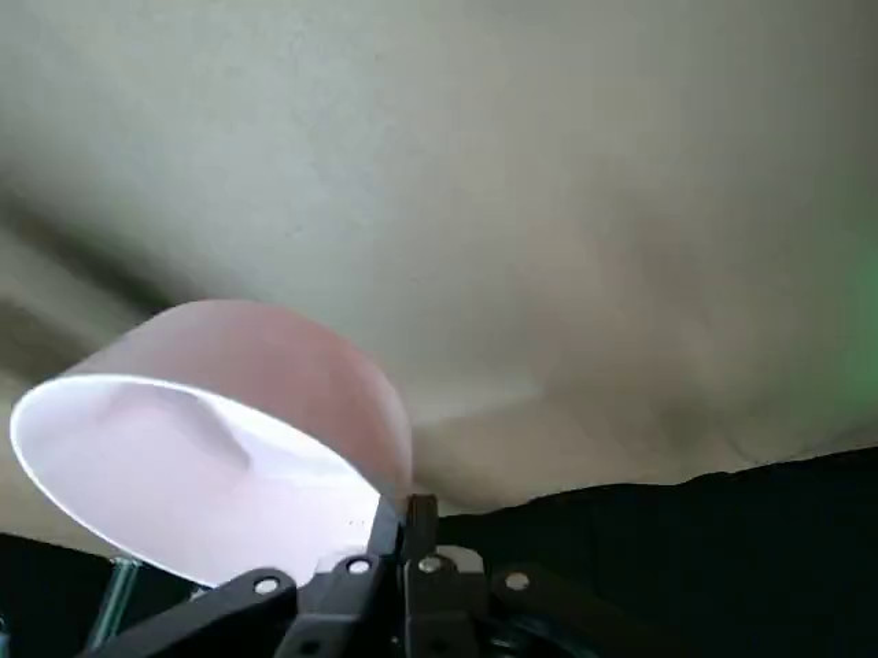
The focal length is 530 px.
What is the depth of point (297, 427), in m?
0.124
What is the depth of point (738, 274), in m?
0.421
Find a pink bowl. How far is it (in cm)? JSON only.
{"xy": [229, 442], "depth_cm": 21.5}
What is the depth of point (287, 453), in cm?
21.7
